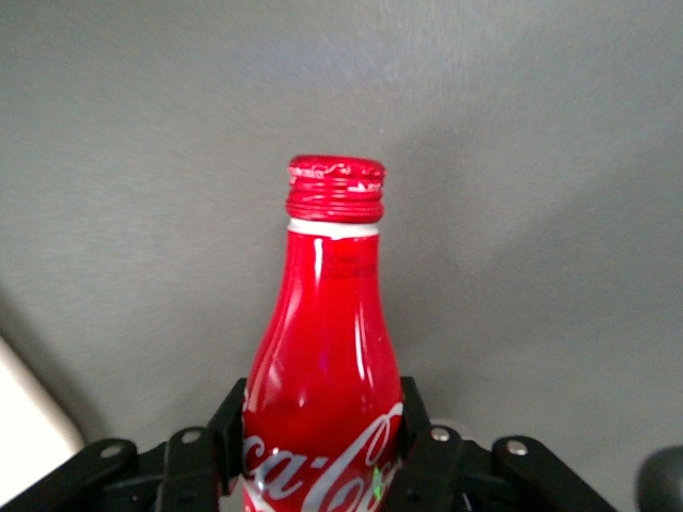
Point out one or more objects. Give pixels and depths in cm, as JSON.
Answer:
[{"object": "coke bottle", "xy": [326, 353], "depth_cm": 10.7}]

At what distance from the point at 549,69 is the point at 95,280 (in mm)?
218

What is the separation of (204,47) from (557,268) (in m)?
0.18

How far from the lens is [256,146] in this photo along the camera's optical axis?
0.18 meters

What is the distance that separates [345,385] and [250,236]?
97 mm

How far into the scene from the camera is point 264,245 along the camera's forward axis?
0.601 feet

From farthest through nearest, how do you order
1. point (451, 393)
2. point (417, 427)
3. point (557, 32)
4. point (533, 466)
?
1. point (451, 393)
2. point (557, 32)
3. point (417, 427)
4. point (533, 466)

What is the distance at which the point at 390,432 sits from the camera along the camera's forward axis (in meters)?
0.11

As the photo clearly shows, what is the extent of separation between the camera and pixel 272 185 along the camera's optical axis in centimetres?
17.8

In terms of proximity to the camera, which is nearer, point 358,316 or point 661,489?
point 358,316

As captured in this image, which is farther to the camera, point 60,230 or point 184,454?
point 60,230

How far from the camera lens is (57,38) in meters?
0.17

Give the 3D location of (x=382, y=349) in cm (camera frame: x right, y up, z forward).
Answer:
(1.0, -2.6, 11.5)

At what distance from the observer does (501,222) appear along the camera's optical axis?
0.18 meters

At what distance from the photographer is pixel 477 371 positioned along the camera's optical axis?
0.19 metres

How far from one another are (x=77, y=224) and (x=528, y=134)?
201 millimetres

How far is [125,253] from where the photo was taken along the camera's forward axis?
184mm

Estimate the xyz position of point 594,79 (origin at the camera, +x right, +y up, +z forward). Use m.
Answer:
(0.104, 0.074, 0.171)
